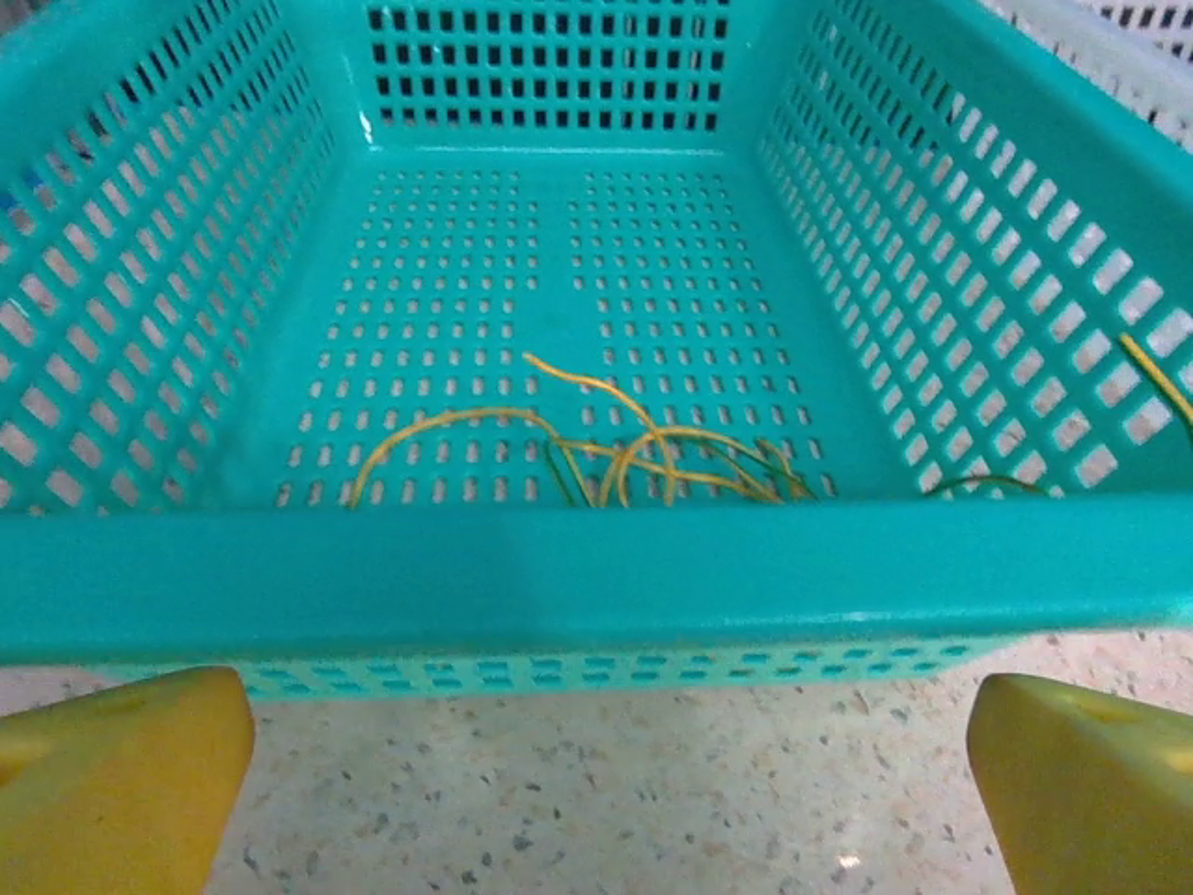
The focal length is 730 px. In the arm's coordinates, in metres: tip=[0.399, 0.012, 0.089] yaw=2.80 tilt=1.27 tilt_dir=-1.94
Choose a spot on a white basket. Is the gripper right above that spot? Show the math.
White basket: pixel (1132, 47)
Spot straight below the gripper: (606, 713)
Gap right in the image ≈ 0.143 m
Gap up in the image ≈ 0.179 m
Image right, in the arm's axes = (cos(yaw), sin(yaw)) = (cos(2.80), sin(2.80)) = (-0.942, 0.335)
Image up, in the arm's axes = (-sin(yaw), cos(yaw)) = (-0.335, -0.942)
Move = gap right × image right + gap up × image up = 0.143 × (-0.942, 0.335) + 0.179 × (-0.335, -0.942) = (-0.195, -0.121) m
Goal = tip + move = (0.399, 0.012) + (-0.195, -0.121) = (0.204, -0.109) m
Distance to move = √((-0.195)² + (-0.121)²) = 0.229 m
Lined up (within 0.02 m)? 0.229 ≥ 0.02, so no
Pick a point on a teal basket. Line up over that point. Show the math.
Teal basket: pixel (847, 232)
Spot straight below the gripper: (606, 713)
Gap right in the image ≈ 0.088 m
Gap up in the image ≈ 0.199 m
Image right, in the arm's axes = (cos(yaw), sin(yaw)) = (cos(2.80), sin(2.80)) = (-0.942, 0.335)
Image up, in the arm's axes = (-sin(yaw), cos(yaw)) = (-0.335, -0.942)
Move = gap right × image right + gap up × image up = 0.088 × (-0.942, 0.335) + 0.199 × (-0.335, -0.942) = (-0.150, -0.158) m
Goal = tip + move = (0.399, 0.012) + (-0.150, -0.158) = (0.249, -0.146) m
Distance to move = √((-0.150)² + (-0.158)²) = 0.218 m
Lined up to begin with (within 0.02 m)? 0.218 ≥ 0.02, so no
